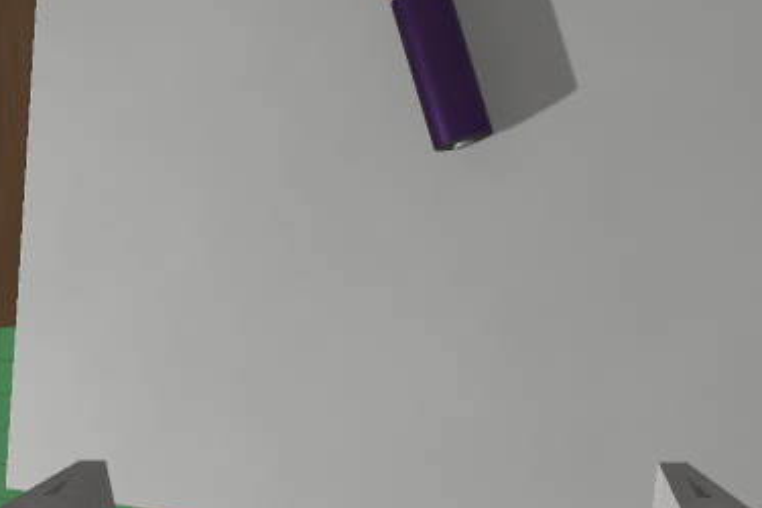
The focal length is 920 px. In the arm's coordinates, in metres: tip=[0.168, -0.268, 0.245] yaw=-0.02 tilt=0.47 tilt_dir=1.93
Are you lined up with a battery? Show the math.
Battery: pixel (433, 43)
Going straight down, the gripper lands at: (532, 336)
Error right in the image ≈ -0.030 m
Error up in the image ≈ 0.098 m
Image right, in the arm's axes = (cos(yaw), sin(yaw)) = (cos(-0.02), sin(-0.02)) = (1.000, -0.020)
Image up, in the arm's axes = (-sin(yaw), cos(yaw)) = (0.020, 1.000)
Move = error right · image right + error up · image up = -0.030 · (1.000, -0.020) + 0.098 · (0.020, 1.000) = (-0.028, 0.099) m
Target = tip + move = (0.168, -0.268) + (-0.028, 0.099) = (0.140, -0.169) m
Distance to move = √((-0.028)² + 0.099²) = 0.103 m
Lined up (within 0.02 m)? 0.103 ≥ 0.02, so no
